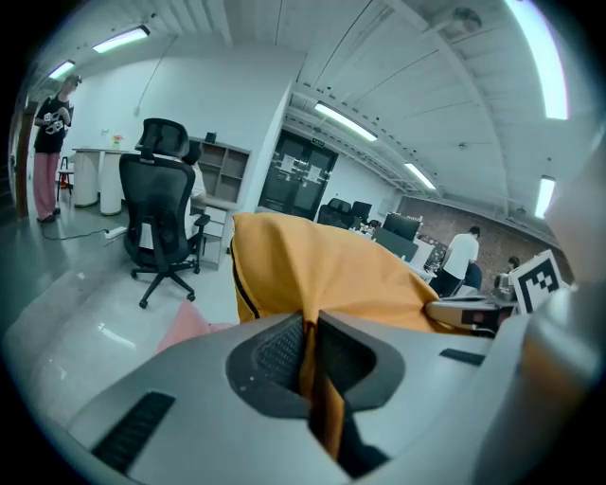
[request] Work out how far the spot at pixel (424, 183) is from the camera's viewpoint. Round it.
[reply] 328 cm
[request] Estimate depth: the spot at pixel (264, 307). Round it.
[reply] 11 cm
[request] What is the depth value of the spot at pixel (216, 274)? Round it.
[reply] 132 cm
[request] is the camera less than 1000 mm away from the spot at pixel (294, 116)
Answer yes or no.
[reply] no
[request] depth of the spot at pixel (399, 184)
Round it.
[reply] 410 cm
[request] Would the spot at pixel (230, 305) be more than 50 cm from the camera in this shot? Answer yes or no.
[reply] yes
